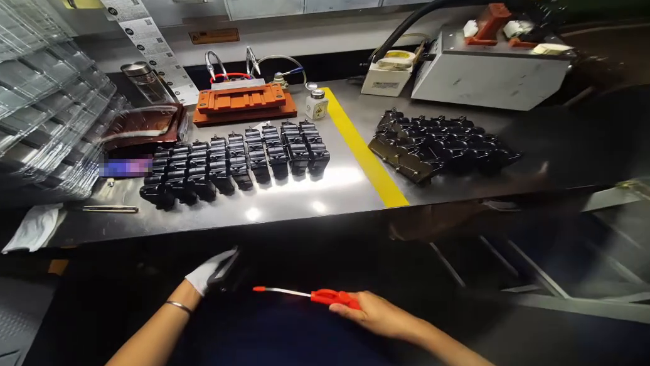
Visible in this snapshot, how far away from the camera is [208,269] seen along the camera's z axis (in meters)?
0.42

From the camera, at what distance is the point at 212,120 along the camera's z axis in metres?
0.55

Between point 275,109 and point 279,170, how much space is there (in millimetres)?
310

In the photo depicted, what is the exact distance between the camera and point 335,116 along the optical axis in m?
0.64

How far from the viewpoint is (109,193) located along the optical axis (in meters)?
0.42

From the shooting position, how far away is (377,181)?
1.639 feet

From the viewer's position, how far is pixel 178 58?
515 mm

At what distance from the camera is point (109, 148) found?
41.2cm

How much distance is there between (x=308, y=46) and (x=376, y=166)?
55.9 cm

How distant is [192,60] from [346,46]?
1.678 feet

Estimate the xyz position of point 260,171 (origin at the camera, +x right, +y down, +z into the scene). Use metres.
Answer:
(-0.144, -0.033, 0.427)

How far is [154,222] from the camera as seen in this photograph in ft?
1.17

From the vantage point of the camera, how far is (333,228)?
4.690 ft

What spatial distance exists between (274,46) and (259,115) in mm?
296

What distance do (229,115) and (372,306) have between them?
2.243 feet

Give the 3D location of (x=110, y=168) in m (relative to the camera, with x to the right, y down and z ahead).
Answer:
(-0.546, -0.045, 0.392)

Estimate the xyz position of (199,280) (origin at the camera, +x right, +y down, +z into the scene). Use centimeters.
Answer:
(-27.0, 28.2, 39.7)

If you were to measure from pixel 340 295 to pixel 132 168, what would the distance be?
0.60 meters
